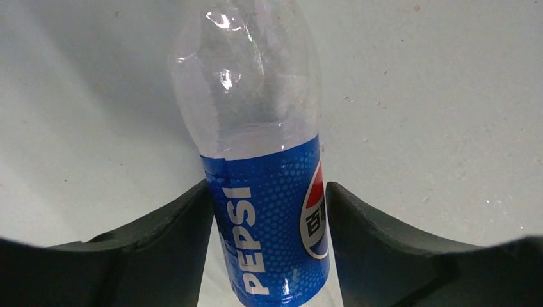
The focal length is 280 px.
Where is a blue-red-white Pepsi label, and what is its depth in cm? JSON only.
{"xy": [266, 188], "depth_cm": 11.1}
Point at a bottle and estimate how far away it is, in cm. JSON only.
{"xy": [244, 60], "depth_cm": 14.4}
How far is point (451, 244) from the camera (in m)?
0.067
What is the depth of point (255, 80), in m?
0.144
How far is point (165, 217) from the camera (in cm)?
9.3
